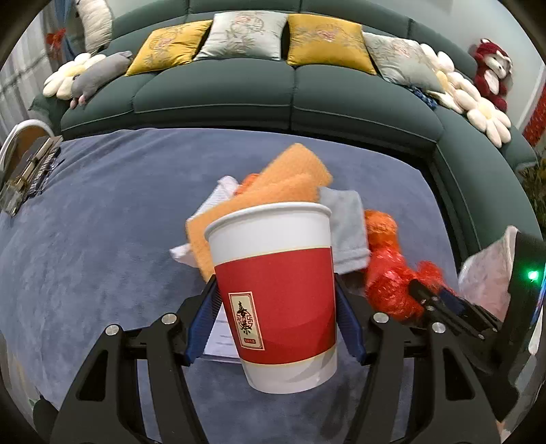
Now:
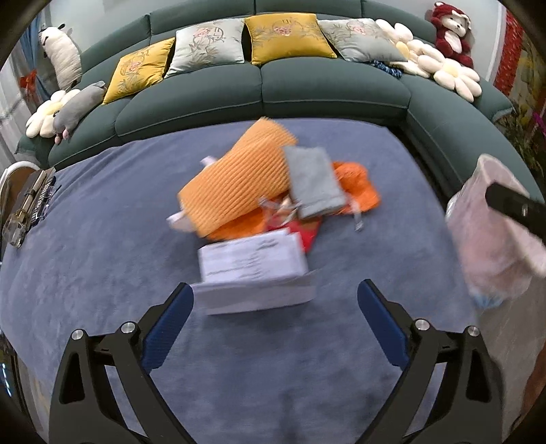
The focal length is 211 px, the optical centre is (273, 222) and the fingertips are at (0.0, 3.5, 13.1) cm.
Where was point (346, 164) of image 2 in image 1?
[378, 215]
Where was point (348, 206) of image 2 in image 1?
[370, 266]
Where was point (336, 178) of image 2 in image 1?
[366, 231]
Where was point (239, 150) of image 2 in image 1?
[269, 185]
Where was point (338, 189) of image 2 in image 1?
[366, 247]
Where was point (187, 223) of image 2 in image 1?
[191, 258]
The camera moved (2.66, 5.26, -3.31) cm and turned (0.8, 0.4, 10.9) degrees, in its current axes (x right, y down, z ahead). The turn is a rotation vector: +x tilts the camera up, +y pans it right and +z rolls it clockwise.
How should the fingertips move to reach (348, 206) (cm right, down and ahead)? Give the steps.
Match in image 1: (370, 266)
Lens distortion: small
Without the rotation = (370, 266) rotated by (-0.8, -0.4, -10.9) degrees = (375, 250)
Disparity in y = 250 − 206 = 44 px
Pixels from centre = 250 − 222 = 28 px
Depth = (focal length × move down − pixels from centre × move ahead) / disparity = (211 × 5.26 − 28 × (-3.31)) / 44 = (1109.86 − (-92.68)) / 44 = 1202.54 / 44 = 27.3 cm
Right of the camera ≈ 10.1 cm
Down from the camera ≈ -2.1 cm
Offset = (right, down, depth) − fingertips = (10.1, -2.1, 27.3) − (0.0, 3.5, 13.1) = (10.1, -5.6, 14.2) cm
Between the fingers? no
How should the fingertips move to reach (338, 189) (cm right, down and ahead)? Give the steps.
Match in image 1: (366, 247)
Lens distortion: small
Without the rotation = (366, 247) rotated by (-0.8, -0.4, -10.9) degrees = (368, 232)
Disparity in y = 232 − 189 = 43 px
Pixels from centre = 232 − 222 = 10 px
Depth = (focal length × move down − pixels from centre × move ahead) / disparity = (211 × 5.26 − 10 × (-3.31)) / 43 = (1109.86 − (-33.1)) / 43 = 1142.96 / 43 = 26.6 cm
Right of the camera ≈ 8.4 cm
Down from the camera ≈ -4.3 cm
Offset = (right, down, depth) − fingertips = (8.4, -4.3, 26.6) − (0.0, 3.5, 13.1) = (8.4, -7.8, 13.5) cm
Between the fingers? no
